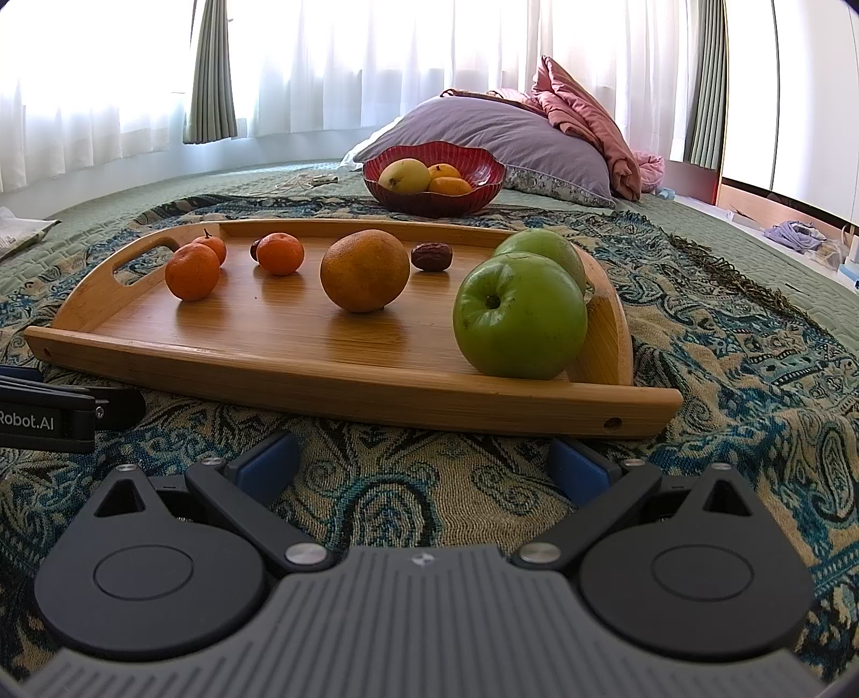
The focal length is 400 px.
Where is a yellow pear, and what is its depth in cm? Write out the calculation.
Pixel: (407, 175)
Edge pixels: (379, 176), (430, 176)
Size in the image = 430 − 379 = 51 px
True size ≈ 7.1 cm
Depth = focal length × true size ÷ size in the image = 400 × 7.1 ÷ 51 = 55.7 cm
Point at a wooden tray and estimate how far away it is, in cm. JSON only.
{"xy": [269, 342], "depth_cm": 20.3}
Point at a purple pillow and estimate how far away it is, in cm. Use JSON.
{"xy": [544, 161], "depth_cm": 81.5}
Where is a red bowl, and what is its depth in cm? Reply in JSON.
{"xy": [478, 168], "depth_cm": 59.5}
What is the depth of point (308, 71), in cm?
140.3
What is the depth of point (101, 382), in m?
0.166
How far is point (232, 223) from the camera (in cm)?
37.1
